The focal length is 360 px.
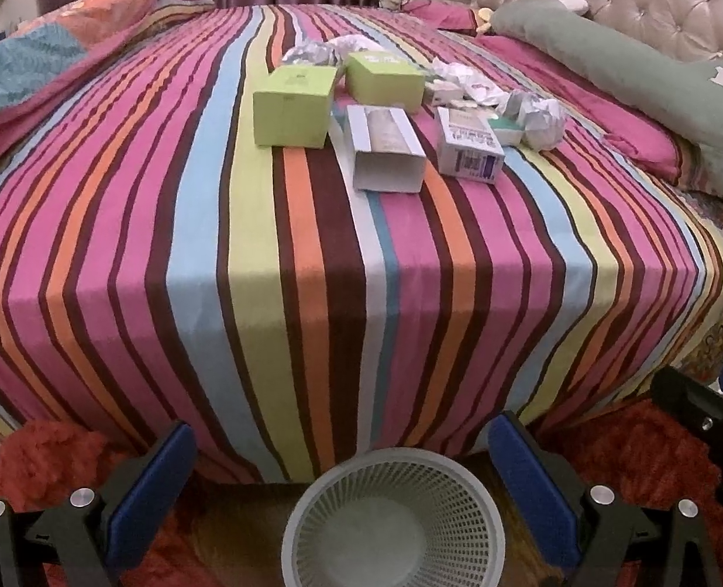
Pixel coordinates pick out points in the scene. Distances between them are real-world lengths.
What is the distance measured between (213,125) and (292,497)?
55.0 cm

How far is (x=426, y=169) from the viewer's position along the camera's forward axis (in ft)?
0.871

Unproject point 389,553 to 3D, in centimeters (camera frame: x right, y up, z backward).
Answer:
(4.9, -40.0, -45.1)

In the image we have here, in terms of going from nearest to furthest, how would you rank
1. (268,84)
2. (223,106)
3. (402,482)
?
(268,84) < (223,106) < (402,482)

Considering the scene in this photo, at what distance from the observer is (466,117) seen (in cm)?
28.1

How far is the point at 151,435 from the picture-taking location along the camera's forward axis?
267 mm

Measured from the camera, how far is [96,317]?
18.4cm

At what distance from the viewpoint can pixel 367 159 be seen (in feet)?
0.716

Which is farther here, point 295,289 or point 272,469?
point 272,469

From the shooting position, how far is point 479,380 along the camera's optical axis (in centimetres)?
29.4

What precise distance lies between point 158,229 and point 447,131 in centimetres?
22.1

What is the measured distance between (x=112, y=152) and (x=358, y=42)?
321mm

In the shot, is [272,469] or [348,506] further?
[348,506]

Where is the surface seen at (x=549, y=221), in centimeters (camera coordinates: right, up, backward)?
(15.2, 6.0, -26.0)

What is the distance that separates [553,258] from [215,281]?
23.1 centimetres

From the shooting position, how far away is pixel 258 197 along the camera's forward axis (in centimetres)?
22.8

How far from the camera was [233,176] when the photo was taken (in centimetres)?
23.8

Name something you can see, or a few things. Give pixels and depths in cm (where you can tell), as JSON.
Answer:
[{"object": "striped bed", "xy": [284, 249], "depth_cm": 20.9}, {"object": "open white carton", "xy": [386, 147], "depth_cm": 21.9}, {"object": "round white mesh plastic wastebasket", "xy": [393, 553]}, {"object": "blue-printed white box", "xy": [470, 145], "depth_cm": 24.4}]
